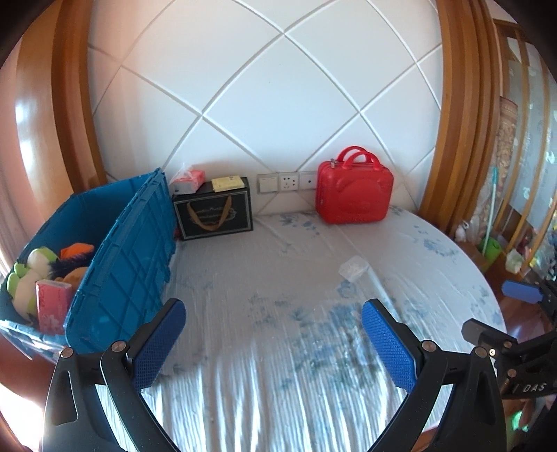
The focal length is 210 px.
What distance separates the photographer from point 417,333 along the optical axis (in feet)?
1.43

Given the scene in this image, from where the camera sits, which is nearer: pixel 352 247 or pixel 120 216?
pixel 120 216

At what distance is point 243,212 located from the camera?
2.504 feet

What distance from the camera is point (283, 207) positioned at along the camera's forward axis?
909 mm

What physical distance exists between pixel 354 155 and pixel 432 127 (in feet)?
1.87

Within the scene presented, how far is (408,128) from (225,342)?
1.08m

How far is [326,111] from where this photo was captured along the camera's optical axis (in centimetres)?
69.1

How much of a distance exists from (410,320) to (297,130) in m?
0.73

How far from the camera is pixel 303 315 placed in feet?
1.71

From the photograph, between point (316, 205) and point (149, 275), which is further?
point (316, 205)

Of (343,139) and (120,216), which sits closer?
(120,216)

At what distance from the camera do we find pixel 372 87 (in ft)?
2.07

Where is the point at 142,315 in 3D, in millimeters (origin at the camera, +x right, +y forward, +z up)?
(-250, 332, -149)

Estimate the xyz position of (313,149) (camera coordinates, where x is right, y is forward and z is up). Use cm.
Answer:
(15.1, 78.1, 34.1)

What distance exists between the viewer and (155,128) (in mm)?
625

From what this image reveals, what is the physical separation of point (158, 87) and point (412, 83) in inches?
40.55

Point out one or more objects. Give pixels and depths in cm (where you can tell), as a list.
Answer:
- red case (353, 193): 72.5 cm
- blue plastic crate (125, 257): 31.8 cm
- pink pack (52, 306)
- black gift box (213, 215): 73.7 cm
- small clear plastic box (353, 268)

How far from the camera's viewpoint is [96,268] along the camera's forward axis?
239 mm
